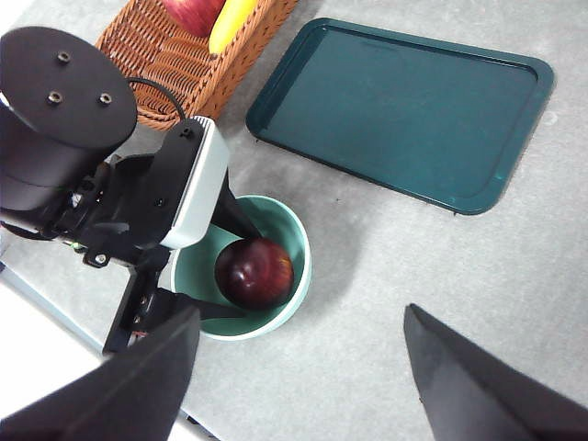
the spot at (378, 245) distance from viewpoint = 0.360 m
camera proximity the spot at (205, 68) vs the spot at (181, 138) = The spot at (181, 138)
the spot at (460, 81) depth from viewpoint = 0.394 m
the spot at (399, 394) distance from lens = 0.311 m
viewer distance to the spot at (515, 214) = 0.336 m
